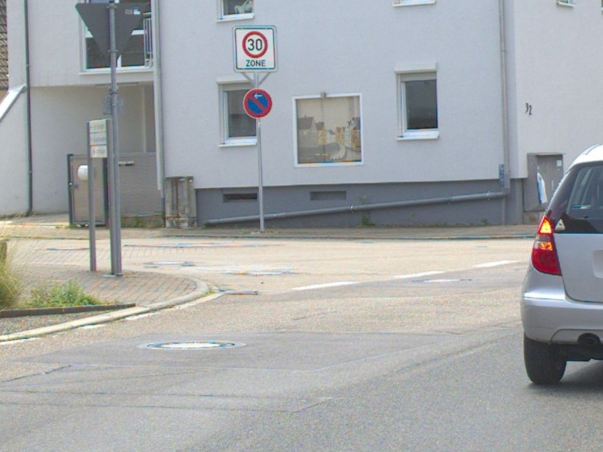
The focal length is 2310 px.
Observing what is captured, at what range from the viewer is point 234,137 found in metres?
48.4

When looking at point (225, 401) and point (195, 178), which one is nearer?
point (225, 401)

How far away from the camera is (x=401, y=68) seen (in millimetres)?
46028

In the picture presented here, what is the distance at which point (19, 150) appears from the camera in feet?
190

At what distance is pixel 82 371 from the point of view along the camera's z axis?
639 inches

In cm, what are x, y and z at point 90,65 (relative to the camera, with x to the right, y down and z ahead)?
(-528, -401, 5805)

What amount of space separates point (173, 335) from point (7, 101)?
1927 inches

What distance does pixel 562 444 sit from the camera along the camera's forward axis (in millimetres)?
12260

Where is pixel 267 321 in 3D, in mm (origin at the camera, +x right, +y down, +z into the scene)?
(-303, 856, 20841)

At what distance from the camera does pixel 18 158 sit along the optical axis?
58.0 meters

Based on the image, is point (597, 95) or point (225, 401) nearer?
point (225, 401)

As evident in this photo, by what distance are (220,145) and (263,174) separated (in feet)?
4.29

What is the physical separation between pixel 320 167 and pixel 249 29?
337 cm

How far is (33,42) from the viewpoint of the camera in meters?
58.7

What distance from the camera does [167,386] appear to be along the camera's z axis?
50.1 feet

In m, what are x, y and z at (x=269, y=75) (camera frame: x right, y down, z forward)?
(-0.65, -3.08, 47.74)

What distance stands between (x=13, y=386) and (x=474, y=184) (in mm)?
30359

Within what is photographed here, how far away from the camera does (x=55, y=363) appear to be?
16641 millimetres

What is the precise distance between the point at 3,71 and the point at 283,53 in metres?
22.4

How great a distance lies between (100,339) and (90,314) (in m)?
2.85
